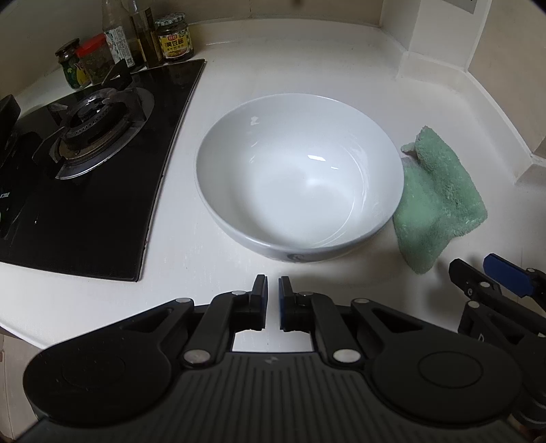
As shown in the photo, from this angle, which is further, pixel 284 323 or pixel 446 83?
pixel 446 83

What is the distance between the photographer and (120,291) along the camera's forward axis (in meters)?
0.198

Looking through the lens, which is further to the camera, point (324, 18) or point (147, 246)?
point (324, 18)

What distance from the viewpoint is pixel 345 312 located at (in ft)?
0.300

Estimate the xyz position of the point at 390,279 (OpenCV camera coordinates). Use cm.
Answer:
(10.1, 4.9, 20.3)

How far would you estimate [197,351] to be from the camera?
6.1 centimetres

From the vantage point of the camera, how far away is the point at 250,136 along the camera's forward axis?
226 millimetres

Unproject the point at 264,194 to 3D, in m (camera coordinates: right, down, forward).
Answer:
(-0.010, -0.027, 0.240)

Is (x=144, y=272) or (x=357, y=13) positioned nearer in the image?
(x=144, y=272)

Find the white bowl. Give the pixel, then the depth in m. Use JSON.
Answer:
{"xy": [300, 177], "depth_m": 0.244}

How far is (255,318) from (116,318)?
0.165m

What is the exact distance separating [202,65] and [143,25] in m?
0.153

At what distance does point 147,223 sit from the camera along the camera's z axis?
0.228 meters

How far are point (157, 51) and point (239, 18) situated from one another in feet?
0.585

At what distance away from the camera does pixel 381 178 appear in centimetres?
18.8

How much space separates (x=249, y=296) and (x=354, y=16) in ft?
1.860

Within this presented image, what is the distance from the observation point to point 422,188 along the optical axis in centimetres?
22.2

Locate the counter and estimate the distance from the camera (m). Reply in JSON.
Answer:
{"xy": [300, 61], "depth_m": 0.381}

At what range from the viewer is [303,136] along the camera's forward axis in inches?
9.25
